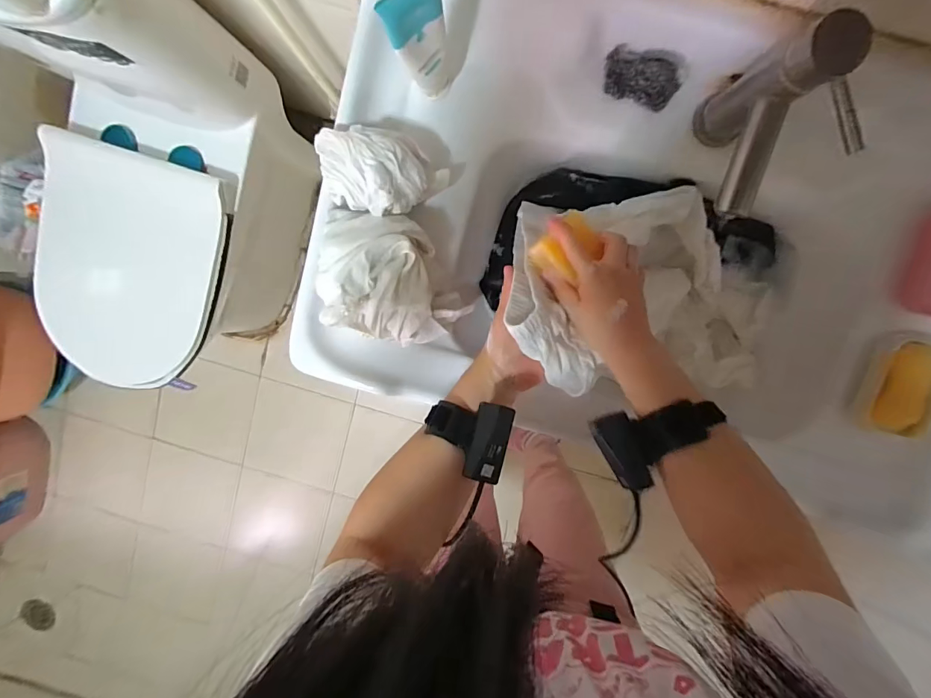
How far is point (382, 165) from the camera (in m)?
0.429
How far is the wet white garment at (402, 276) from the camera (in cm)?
47.4
